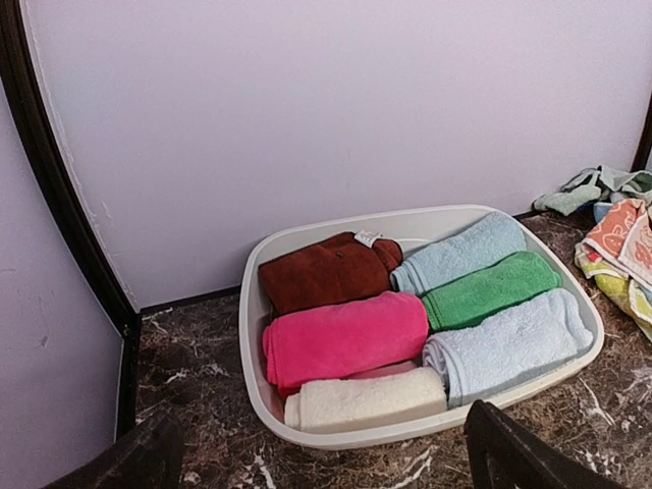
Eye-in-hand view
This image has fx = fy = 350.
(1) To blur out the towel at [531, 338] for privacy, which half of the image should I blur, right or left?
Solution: Right
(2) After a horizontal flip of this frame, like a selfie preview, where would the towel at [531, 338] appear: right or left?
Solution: Left
